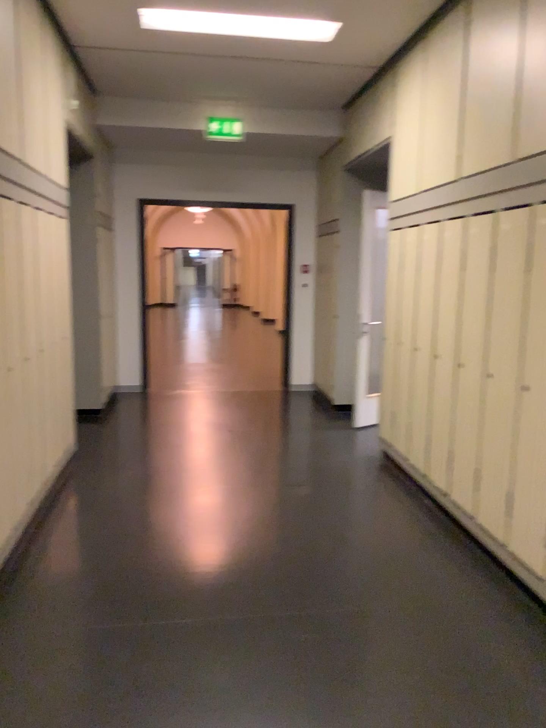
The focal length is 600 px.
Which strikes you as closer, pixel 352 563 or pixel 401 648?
pixel 401 648

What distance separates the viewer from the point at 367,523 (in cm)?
350

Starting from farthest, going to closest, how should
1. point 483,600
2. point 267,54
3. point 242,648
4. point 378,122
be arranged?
point 378,122, point 267,54, point 483,600, point 242,648

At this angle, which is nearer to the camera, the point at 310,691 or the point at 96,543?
the point at 310,691

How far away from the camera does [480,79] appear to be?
3086mm

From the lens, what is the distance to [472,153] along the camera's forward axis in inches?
122

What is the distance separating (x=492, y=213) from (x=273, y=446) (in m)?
2.67

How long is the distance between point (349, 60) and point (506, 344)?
251 cm

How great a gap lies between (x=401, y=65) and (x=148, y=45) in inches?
69.1

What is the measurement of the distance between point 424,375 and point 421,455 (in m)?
0.50

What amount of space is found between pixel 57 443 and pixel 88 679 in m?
1.74

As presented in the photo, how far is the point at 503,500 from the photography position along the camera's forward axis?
2.84 meters

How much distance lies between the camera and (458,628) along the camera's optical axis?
248 centimetres

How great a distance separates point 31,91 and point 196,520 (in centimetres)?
243

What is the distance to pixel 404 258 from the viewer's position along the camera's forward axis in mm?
3939

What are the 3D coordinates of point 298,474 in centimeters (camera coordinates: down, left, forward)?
(85, -19, 431)

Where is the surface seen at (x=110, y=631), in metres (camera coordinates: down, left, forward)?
(1.10, 0.65, 2.41)

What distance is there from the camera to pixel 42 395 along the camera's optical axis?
3488 mm

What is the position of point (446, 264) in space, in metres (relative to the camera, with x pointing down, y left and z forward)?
(-0.53, -1.01, 3.48)

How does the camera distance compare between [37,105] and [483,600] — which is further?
[37,105]

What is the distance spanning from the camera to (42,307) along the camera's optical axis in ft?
10.8

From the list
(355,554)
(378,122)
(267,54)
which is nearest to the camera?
(355,554)

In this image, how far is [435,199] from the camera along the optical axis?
11.6ft
